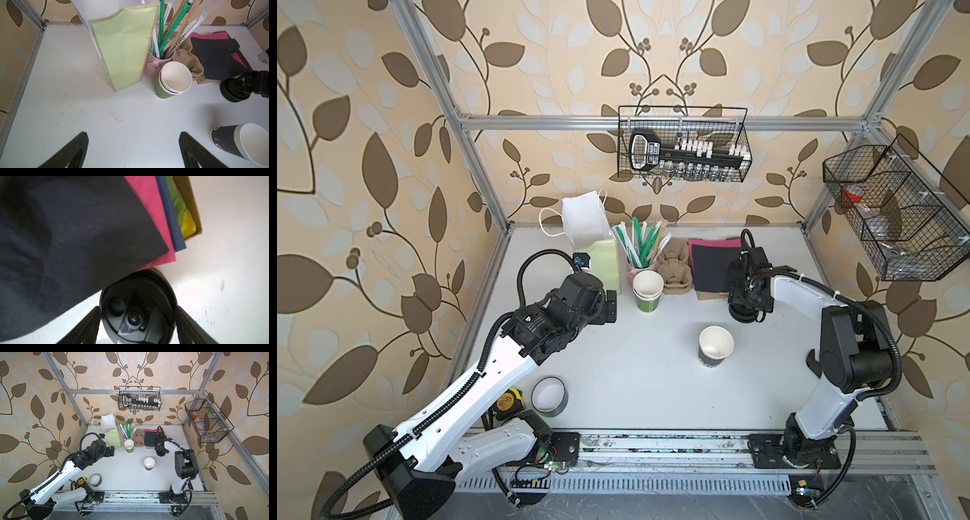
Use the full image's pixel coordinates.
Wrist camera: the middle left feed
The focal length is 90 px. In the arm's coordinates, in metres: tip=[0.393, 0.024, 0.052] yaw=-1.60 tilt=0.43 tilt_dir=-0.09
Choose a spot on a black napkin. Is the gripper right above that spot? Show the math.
Black napkin: pixel (73, 234)
Where the gripper would land: (136, 311)
Gap right in the picture ~ -0.044 m
Gap up in the picture ~ 0.067 m
Picture right, in the arm's axes = (cos(yaw), sin(yaw)) = (cos(-1.60), sin(-1.60)) = (-0.029, -1.000)
Picture up, in the arm's axes = (-sin(yaw), cos(yaw)) = (1.000, -0.029)
Move = gap right * picture right + gap up * picture up = -0.044 * (-0.029, -1.000) + 0.067 * (1.000, -0.029) = (0.068, 0.042) m
Target = tip + move = (0.393, 0.024) + (0.068, 0.042) = (0.461, 0.066) m
Length of the move = sqrt(0.068**2 + 0.042**2) = 0.080 m
Lined up (within 0.02 m)? 0.080 >= 0.02, so no
